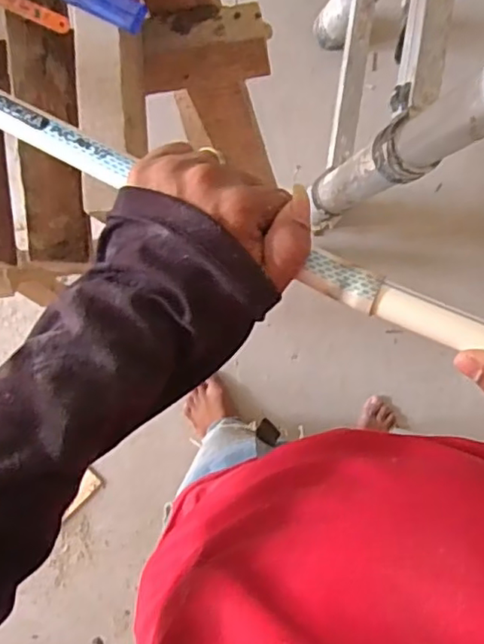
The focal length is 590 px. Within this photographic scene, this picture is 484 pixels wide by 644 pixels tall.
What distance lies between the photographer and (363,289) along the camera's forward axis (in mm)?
316

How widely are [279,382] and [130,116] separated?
0.867 meters

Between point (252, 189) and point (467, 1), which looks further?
point (467, 1)

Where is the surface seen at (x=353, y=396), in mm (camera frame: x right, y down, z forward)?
(243, 160, 1268)

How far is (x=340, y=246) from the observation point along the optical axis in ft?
4.076

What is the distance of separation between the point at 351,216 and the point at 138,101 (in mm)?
812

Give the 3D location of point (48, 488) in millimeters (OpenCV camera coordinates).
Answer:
(-99, 86, 317)

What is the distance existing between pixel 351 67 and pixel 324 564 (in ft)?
3.288

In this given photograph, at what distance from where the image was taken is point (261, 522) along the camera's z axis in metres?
0.330

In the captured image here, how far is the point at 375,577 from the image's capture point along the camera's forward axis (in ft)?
0.752

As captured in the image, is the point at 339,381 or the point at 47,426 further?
the point at 339,381

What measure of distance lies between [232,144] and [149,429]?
0.754 meters

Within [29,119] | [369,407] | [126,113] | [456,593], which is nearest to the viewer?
[456,593]

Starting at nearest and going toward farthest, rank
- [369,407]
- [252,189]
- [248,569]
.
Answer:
1. [248,569]
2. [252,189]
3. [369,407]

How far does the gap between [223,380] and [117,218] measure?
3.290 feet

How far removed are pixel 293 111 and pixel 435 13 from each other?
22.21 inches

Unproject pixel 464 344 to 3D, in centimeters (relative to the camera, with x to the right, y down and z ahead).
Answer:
(11.9, 1.2, 30.8)

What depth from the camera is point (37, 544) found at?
1.059ft

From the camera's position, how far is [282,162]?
4.176ft

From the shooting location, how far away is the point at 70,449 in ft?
1.016

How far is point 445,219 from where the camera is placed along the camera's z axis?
125.3cm

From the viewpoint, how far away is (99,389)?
1.009ft
